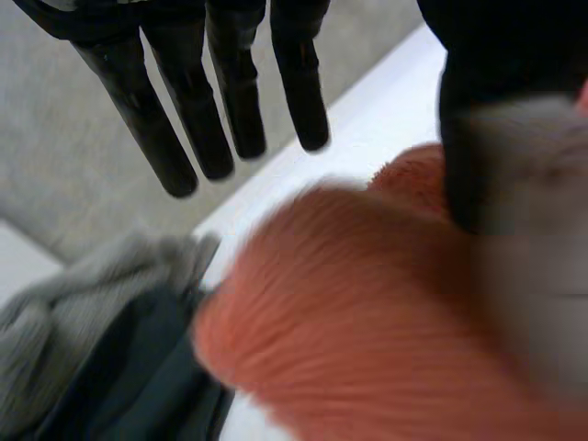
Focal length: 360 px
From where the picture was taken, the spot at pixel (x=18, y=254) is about fifty-three centimetres away.
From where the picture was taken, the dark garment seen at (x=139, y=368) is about twenty-two centimetres away.
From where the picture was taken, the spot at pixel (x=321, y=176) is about thirty-four centimetres away.
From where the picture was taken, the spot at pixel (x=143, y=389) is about twenty centimetres away.
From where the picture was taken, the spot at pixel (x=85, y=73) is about fifty centimetres away.
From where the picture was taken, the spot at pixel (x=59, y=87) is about fifty-one centimetres away.
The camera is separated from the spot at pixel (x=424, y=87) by thirty-two centimetres.
